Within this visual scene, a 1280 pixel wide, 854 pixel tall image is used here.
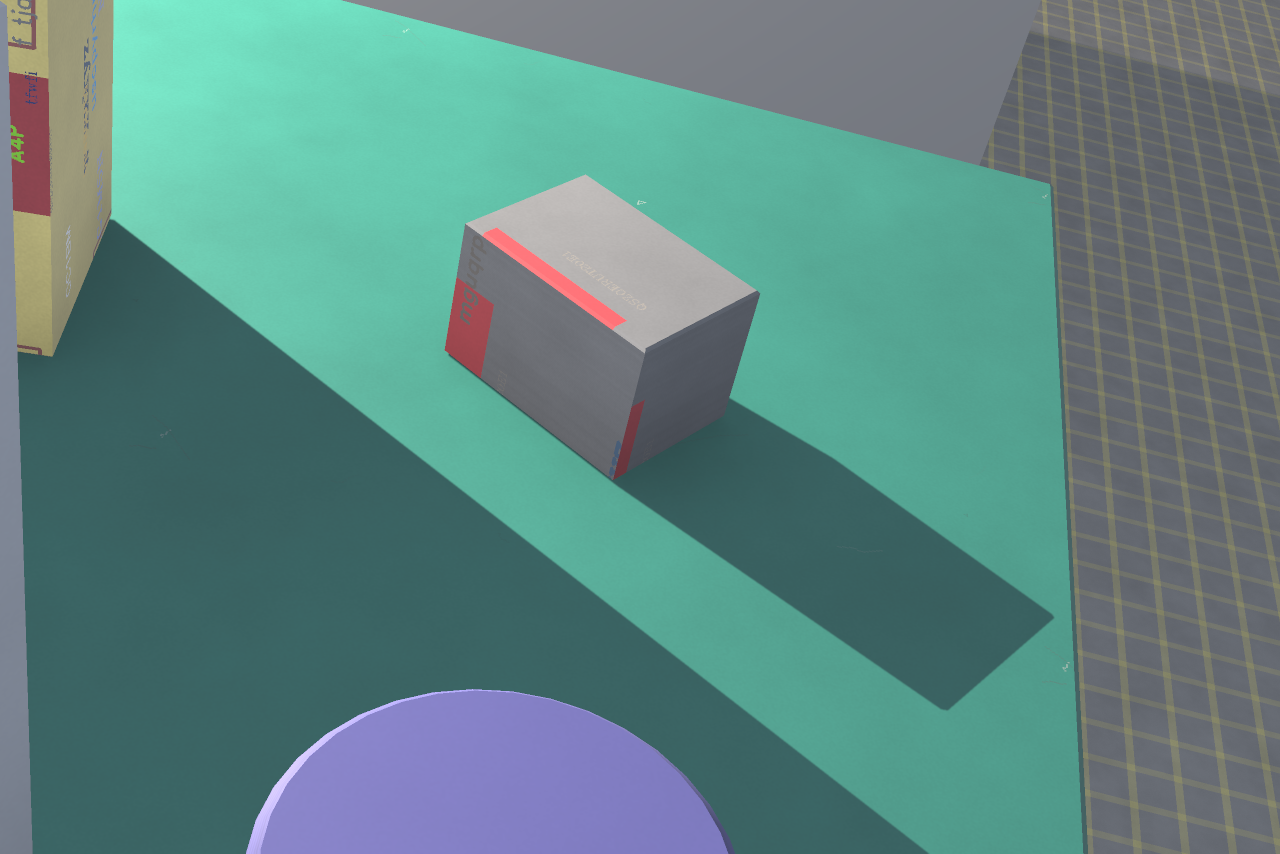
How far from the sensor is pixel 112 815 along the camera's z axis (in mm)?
356

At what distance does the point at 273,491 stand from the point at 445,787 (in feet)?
0.622

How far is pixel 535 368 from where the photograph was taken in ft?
1.530

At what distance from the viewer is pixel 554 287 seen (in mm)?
449

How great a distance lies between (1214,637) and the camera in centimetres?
173.3

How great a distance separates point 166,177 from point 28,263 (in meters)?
0.097

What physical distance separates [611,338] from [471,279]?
0.164 ft

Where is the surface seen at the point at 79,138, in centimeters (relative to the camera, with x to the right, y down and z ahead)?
(-14.2, -7.3, 44.8)

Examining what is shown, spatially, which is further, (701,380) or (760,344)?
(760,344)

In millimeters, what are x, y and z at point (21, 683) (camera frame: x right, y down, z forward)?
(-80, 33, 228)

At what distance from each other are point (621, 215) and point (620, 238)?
0.011 m

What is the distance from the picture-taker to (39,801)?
1.164 ft

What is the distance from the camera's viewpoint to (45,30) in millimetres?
397

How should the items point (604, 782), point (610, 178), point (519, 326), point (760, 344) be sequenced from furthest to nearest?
point (610, 178), point (760, 344), point (519, 326), point (604, 782)

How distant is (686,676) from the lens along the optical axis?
416 mm

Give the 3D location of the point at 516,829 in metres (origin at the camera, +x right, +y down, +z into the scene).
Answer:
(-0.018, 0.058, 0.257)

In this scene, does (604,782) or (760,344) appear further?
(760,344)

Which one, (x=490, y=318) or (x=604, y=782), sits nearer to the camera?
(x=604, y=782)

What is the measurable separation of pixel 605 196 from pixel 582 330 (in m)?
0.054

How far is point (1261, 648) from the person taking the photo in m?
1.734

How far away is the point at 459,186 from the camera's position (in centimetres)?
55.6

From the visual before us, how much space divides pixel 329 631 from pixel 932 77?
0.549m

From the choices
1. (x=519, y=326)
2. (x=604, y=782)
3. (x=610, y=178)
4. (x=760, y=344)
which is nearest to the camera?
(x=604, y=782)
